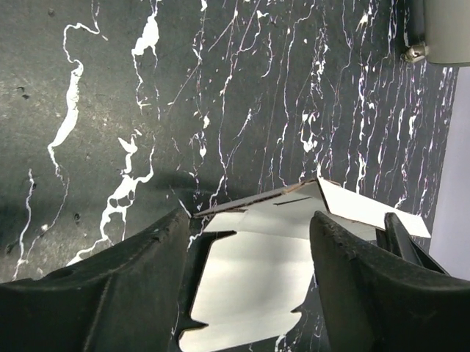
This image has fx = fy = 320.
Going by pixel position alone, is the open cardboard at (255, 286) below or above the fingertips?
below

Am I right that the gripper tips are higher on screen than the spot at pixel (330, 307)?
yes

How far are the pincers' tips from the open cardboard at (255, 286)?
165 mm

